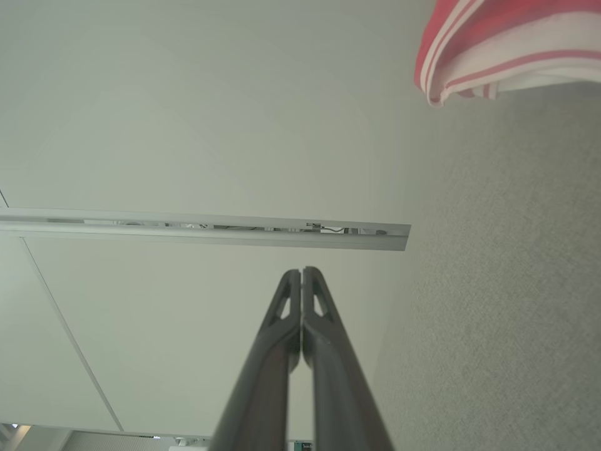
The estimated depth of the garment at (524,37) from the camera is 0.134 m.
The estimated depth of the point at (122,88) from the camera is 0.425 m.
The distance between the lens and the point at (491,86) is 0.164 m.
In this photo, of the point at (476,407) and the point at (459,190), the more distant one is the point at (459,190).
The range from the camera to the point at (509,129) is 0.207 m.
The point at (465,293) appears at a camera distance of 0.253 m.
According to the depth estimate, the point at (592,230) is 0.142 m from the camera.
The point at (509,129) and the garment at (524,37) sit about 0.086 m from each other.
